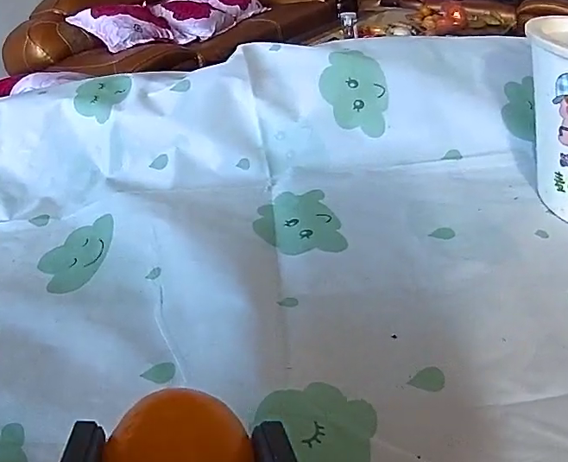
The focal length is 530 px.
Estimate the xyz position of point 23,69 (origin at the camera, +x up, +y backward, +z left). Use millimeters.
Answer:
(834, -2297, 1228)

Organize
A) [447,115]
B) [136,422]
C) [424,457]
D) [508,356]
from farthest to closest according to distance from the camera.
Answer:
[447,115] → [508,356] → [424,457] → [136,422]

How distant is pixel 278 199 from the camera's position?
29.9 cm

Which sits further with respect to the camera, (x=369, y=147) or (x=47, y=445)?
(x=369, y=147)

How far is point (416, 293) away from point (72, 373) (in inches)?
5.87

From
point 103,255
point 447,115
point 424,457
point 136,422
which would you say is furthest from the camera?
point 447,115

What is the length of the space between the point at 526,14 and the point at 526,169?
300.5 cm

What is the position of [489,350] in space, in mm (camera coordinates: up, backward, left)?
(-43, -190, -81)

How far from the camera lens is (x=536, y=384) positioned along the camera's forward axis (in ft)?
0.570

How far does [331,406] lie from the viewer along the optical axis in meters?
0.169

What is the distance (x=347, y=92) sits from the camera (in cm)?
33.5

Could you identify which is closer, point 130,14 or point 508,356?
point 508,356

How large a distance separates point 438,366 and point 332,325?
46mm

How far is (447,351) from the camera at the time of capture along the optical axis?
7.57 inches

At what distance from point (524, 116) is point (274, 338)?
9.29 inches

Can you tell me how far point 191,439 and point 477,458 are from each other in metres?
0.100

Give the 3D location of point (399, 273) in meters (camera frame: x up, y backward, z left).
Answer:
(-0.018, -0.234, -0.052)

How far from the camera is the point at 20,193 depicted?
0.339m

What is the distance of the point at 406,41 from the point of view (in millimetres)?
352

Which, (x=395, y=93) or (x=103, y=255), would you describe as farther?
(x=395, y=93)

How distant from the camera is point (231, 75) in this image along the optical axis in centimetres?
34.3

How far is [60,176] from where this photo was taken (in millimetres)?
344

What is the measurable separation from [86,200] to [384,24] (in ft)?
6.576
